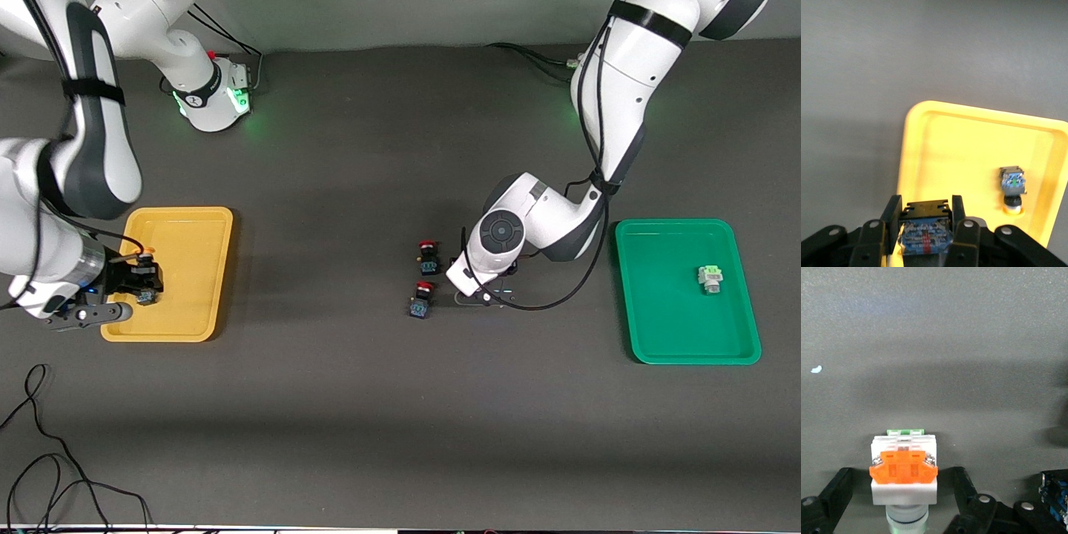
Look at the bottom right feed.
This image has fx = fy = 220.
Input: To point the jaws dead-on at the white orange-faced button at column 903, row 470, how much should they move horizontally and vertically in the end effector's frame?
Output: 0.3 cm right, 3.1 cm up
